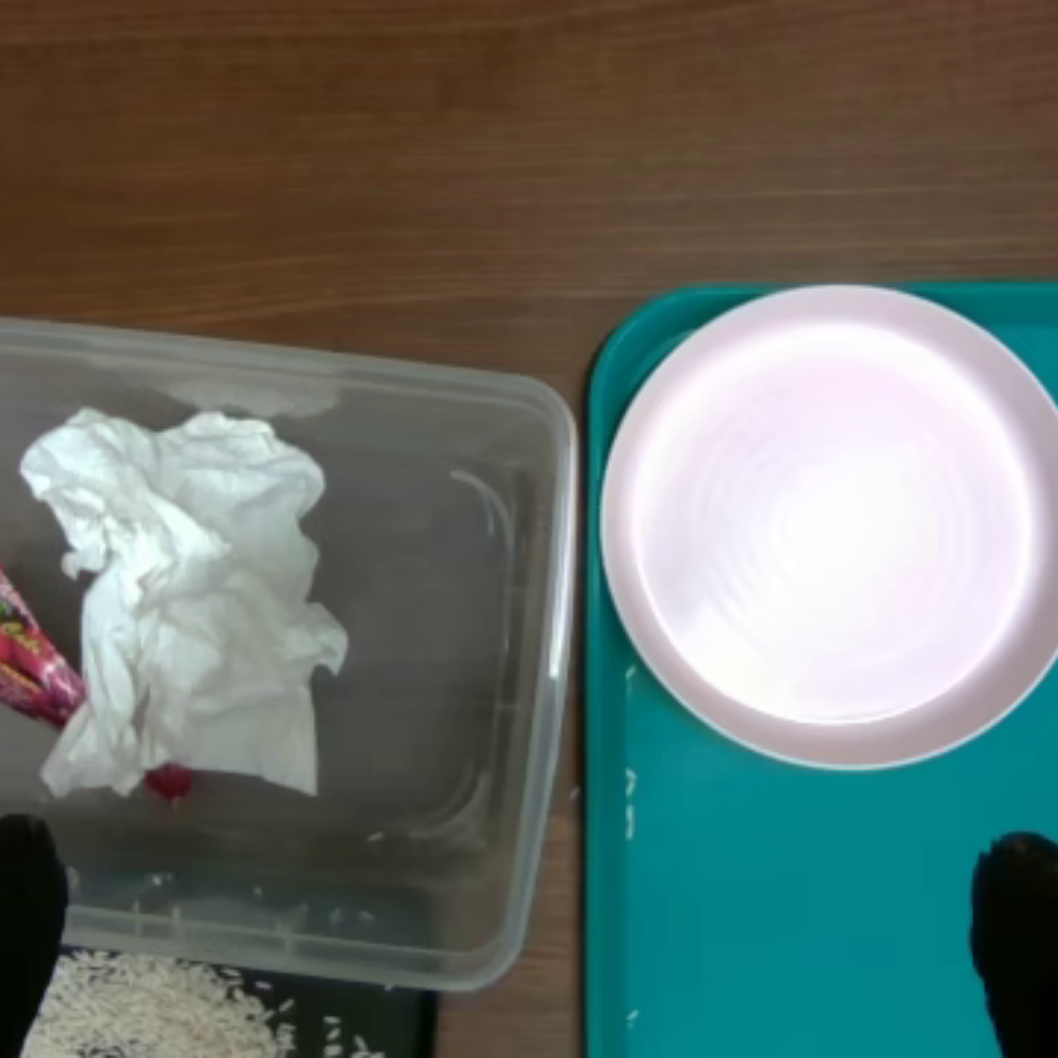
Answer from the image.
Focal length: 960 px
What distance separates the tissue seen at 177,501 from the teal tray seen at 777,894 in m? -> Just about 0.274 metres.
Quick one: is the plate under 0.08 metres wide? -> nope
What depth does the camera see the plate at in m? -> Approximately 0.384 metres.
